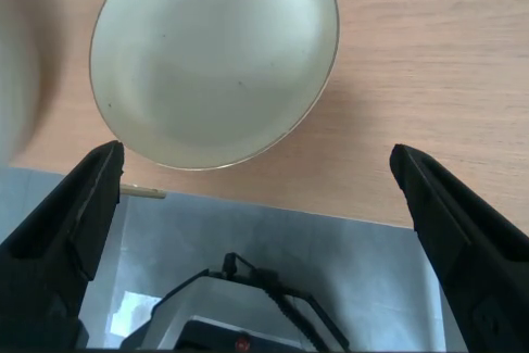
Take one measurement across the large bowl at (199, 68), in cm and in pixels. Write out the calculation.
True size ≈ 13.6 cm
Edges: (90, 68), (331, 68)
Size in pixels = 331 - 90 = 241 px
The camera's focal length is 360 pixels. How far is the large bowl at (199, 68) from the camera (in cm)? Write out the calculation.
Depth = focal length × true size / size in pixels = 360 × 13.6 / 241 = 20.3 cm
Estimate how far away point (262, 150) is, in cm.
19.1
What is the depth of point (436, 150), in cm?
18.5
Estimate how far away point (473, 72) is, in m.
0.189
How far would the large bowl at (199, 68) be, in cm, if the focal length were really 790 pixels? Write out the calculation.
Depth = focal length × true size / size in pixels = 790 × 13.6 / 241 = 44.6 cm
